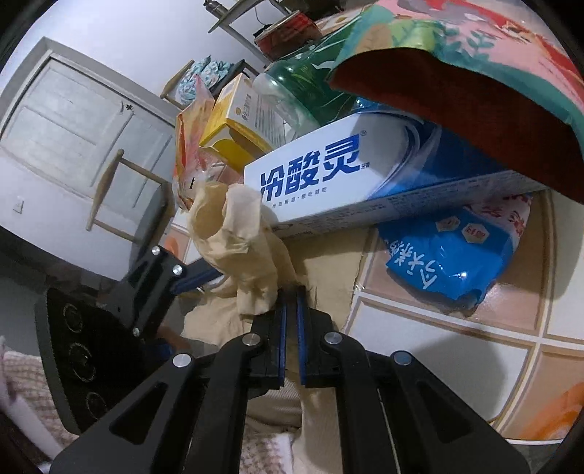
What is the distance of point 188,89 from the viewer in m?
1.134

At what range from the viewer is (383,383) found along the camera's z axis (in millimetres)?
60

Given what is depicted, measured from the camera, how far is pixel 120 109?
1.117 meters

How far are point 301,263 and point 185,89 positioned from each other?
5.205 feet

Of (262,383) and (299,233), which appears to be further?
(299,233)

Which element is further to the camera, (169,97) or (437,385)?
(169,97)

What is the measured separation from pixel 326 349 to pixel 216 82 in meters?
1.550

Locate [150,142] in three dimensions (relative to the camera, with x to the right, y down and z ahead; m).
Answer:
(-1.082, -0.771, 1.393)

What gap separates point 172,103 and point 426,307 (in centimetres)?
162.0

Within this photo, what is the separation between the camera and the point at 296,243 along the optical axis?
0.149 m

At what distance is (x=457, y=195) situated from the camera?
78mm

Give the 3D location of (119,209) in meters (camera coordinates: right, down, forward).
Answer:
(-1.317, -0.239, 1.375)

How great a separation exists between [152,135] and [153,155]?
16.4 centimetres

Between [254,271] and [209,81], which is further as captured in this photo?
[209,81]

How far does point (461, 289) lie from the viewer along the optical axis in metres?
0.068

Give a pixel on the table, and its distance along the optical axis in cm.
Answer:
[456,328], 7.1 cm

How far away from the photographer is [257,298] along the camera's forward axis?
4.08 inches

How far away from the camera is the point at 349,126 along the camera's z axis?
0.106 metres
